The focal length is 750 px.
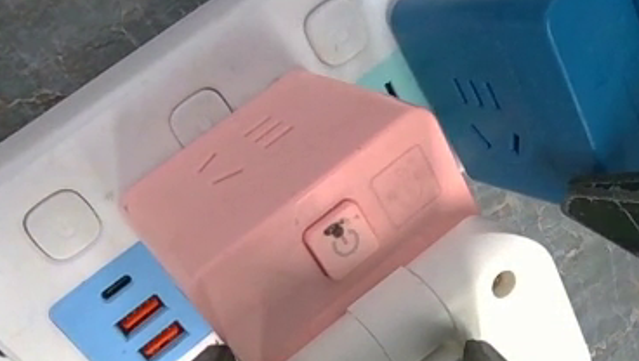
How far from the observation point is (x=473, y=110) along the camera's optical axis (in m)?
0.193

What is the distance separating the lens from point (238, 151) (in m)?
0.168

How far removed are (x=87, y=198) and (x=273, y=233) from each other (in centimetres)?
6.3

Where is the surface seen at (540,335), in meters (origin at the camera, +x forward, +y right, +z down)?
(0.151, 0.046, 0.032)

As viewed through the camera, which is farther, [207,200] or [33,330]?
[33,330]

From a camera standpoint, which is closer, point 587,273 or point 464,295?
point 464,295

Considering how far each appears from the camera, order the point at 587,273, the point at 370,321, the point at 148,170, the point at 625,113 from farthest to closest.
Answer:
1. the point at 587,273
2. the point at 148,170
3. the point at 625,113
4. the point at 370,321

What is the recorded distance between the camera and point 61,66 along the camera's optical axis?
20.1 cm

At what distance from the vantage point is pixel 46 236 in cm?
17.9

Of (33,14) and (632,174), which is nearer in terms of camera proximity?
(632,174)

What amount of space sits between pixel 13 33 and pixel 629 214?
153 mm

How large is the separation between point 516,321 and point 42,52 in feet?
0.443

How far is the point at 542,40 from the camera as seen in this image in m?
0.154

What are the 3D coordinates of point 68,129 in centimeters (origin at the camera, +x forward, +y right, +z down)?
(17.6, -5.7, -1.1)

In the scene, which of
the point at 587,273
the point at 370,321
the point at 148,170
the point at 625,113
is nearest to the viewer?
the point at 370,321

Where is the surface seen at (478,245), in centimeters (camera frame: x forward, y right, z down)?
(14.4, 3.1, 1.3)

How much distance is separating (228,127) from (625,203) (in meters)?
0.092

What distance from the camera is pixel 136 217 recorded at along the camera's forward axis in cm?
17.1

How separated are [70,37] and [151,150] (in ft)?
0.133

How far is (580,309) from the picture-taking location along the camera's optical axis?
0.311 m

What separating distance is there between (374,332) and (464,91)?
0.259 feet

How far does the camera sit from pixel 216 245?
0.457ft

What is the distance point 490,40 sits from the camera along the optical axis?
0.559ft
